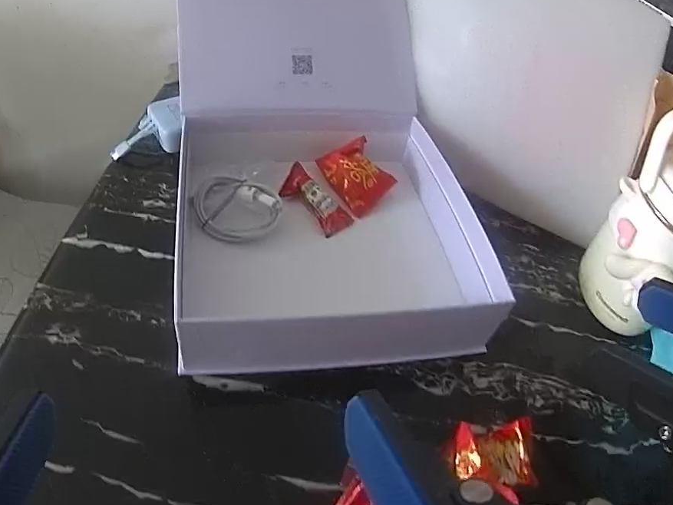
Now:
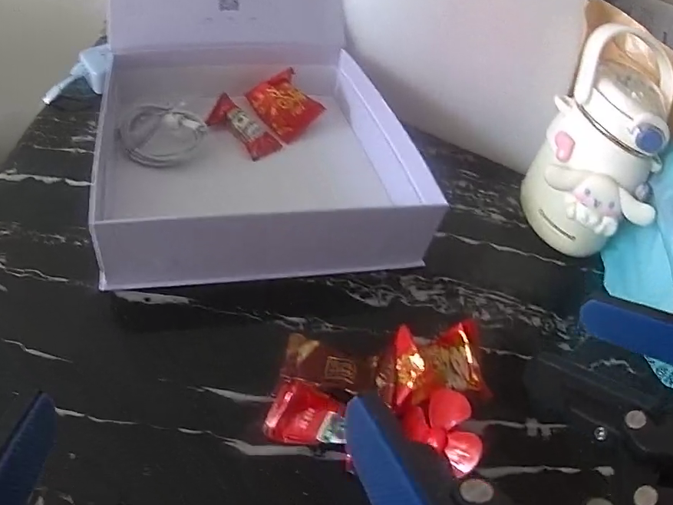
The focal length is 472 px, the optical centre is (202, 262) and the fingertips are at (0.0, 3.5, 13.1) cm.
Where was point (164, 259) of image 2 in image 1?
[243, 352]
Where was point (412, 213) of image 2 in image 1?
[482, 310]
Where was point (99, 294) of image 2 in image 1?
[176, 378]
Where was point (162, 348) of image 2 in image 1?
[237, 435]
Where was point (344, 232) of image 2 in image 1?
[418, 329]
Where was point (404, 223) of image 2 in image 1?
[473, 318]
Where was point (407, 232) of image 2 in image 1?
[475, 325]
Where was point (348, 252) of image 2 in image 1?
[417, 343]
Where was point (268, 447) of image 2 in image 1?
out of view
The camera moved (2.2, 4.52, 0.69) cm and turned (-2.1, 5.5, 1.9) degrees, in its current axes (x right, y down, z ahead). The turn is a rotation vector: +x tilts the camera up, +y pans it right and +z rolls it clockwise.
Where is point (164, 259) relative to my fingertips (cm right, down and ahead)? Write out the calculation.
Match in image 1: (243, 352)
Lens distortion: small
Without the rotation = (243, 352) rotated by (2.1, -5.5, -1.9) degrees = (200, 333)
Parallax in y = 333 - 259 = 74 px
Pixels from centre = 333 - 262 = 71 px
Depth = (focal length * move down - pixels from centre * move ahead) / parallax = (472 * 4.52 - 71 * 0.69) / 74 = (2133.44 - 48.99) / 74 = 2084.45 / 74 = 28.2 cm
Right of the camera = (x - centre x) * depth / focal length = (164 - 202) * 28.2 / 472 = -2.3 cm
Down from the camera = (y - centre y) * depth / focal length = (259 - 262) * 28.2 / 472 = -0.2 cm
From the fingertips = (right, down, depth) - fingertips = (-2.3, -0.2, 28.2) - (0.0, 3.5, 13.1) = (-2.3, -3.7, 15.1) cm
Between the fingers? no
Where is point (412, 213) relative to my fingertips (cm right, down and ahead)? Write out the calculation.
Match in image 1: (482, 310)
Lens distortion: too large to triangulate
Depth: about 27.0 cm
Right of the camera: about 13.0 cm
Down from the camera: about -3.0 cm
From the fingertips = (right, down, depth) - fingertips = (13.0, -3.0, 27.0) - (0.0, 3.5, 13.1) = (13.0, -6.5, 13.9) cm
Between the fingers? no
